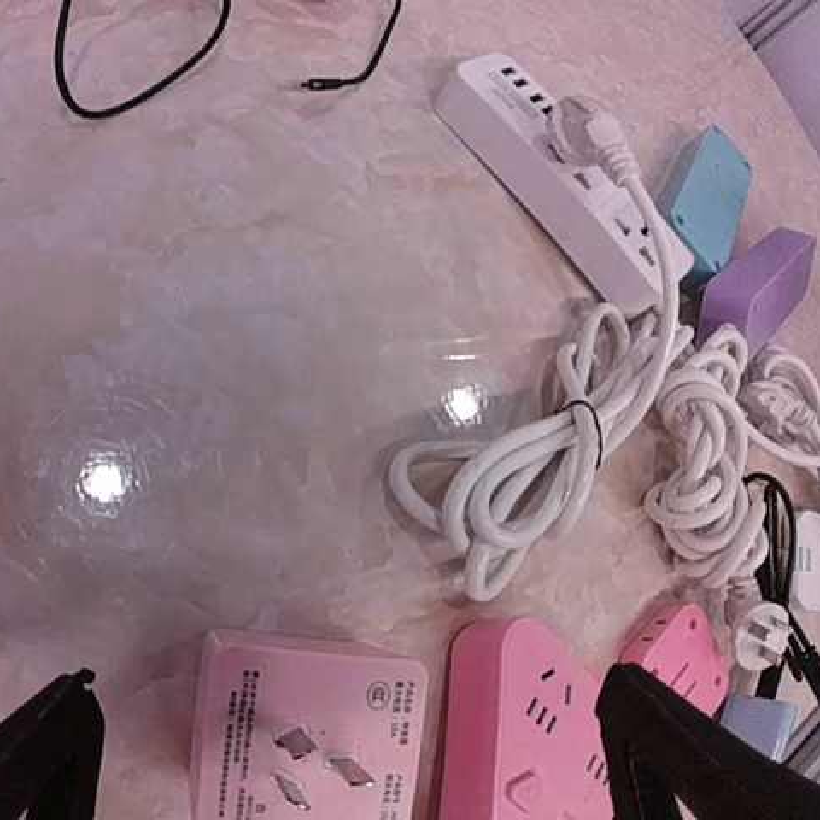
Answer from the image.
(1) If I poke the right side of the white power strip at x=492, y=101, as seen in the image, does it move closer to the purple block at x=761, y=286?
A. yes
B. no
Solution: B.
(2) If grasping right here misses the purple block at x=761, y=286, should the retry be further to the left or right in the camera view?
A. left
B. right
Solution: B.
